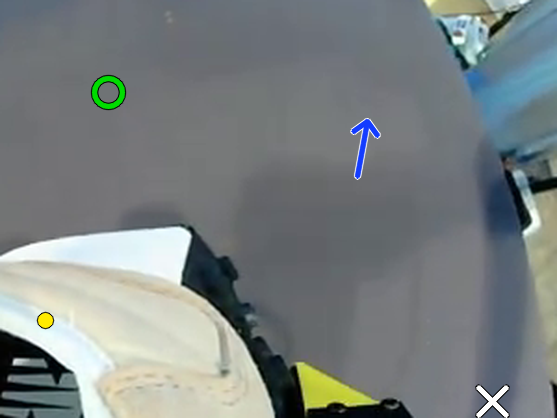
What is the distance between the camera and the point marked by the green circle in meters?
Depth: 0.385 m.
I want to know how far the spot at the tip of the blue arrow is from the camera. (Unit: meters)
That's 0.464 m.
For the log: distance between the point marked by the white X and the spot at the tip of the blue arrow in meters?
Best guess: 0.435 m.
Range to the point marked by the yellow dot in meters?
0.067 m from the camera.
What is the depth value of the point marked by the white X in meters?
Approximately 0.458 m.
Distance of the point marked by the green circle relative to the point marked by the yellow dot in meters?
Around 0.377 m.
